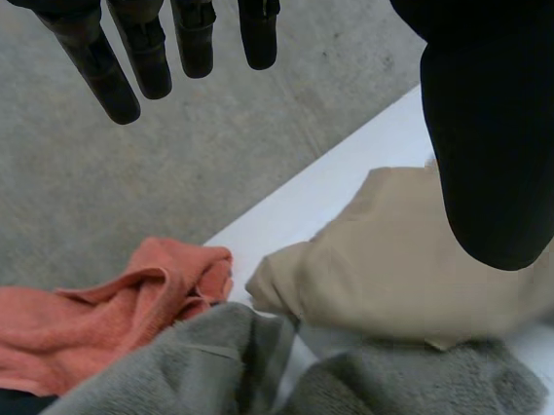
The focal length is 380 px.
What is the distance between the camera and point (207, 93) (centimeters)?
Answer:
62.3
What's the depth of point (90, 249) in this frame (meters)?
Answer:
0.604
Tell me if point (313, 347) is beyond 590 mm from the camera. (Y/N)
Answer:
N
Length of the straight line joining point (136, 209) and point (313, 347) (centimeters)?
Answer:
40.7
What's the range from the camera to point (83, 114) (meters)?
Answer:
0.559
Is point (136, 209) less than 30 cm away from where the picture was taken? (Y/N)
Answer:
N
